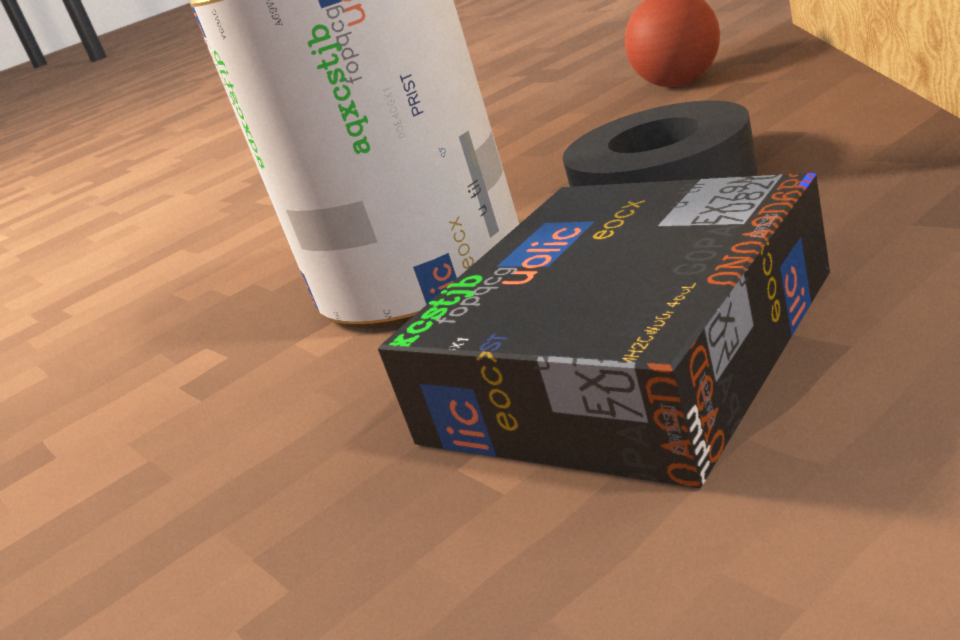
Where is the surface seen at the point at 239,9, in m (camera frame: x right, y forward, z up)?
(-0.064, 0.252, 0.083)

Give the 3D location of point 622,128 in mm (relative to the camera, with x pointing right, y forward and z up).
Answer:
(52, 343, 69)

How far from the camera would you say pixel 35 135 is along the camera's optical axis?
96.5 centimetres

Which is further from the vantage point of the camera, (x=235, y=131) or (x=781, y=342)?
(x=235, y=131)

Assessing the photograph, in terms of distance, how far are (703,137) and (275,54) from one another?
13.9 cm

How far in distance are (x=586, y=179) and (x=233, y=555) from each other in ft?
0.554

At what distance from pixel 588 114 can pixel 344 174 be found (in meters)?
0.202

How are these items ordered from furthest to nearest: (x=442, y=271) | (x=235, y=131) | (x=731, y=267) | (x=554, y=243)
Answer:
1. (x=235, y=131)
2. (x=442, y=271)
3. (x=554, y=243)
4. (x=731, y=267)

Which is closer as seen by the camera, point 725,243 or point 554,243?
point 725,243

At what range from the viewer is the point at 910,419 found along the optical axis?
186mm

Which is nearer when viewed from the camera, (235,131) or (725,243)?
(725,243)

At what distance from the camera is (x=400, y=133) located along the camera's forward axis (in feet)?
0.874

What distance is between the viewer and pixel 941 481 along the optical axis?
0.553 ft

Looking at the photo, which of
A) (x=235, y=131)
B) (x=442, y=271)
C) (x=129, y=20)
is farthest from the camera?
(x=129, y=20)

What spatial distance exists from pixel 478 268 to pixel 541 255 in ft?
0.054

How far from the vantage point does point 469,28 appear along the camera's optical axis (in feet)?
2.503

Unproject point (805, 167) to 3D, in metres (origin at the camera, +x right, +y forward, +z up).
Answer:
(0.107, 0.312, 0.050)

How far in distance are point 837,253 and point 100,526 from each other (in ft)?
0.673

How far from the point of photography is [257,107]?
0.880ft

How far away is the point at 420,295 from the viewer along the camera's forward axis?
28.6 centimetres

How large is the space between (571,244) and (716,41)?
0.747 feet

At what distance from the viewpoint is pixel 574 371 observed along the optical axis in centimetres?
18.7

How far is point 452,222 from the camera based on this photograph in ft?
0.923
